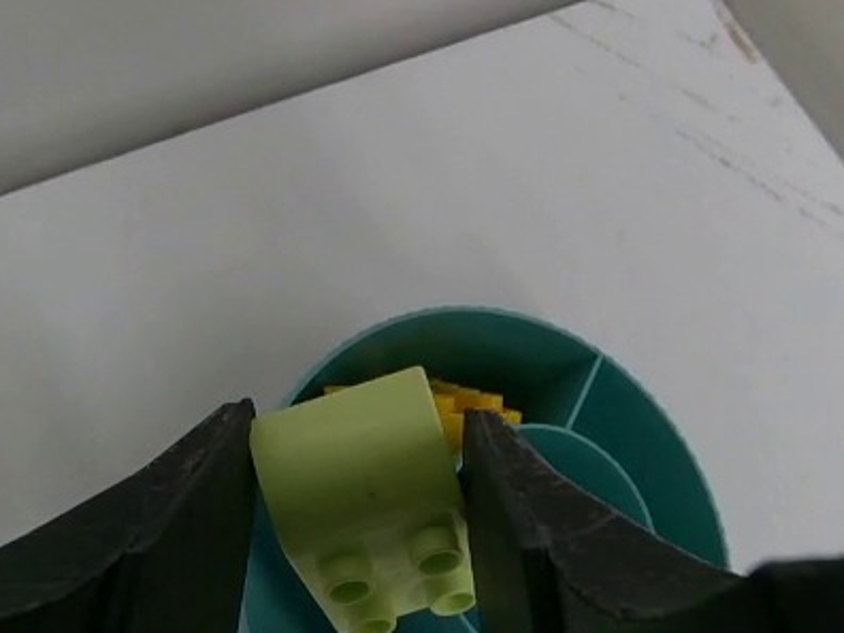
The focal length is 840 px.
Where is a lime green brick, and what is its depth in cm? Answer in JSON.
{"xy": [352, 461], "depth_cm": 14.2}
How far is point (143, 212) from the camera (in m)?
0.331
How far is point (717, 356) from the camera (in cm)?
39.9
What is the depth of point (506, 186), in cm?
39.6
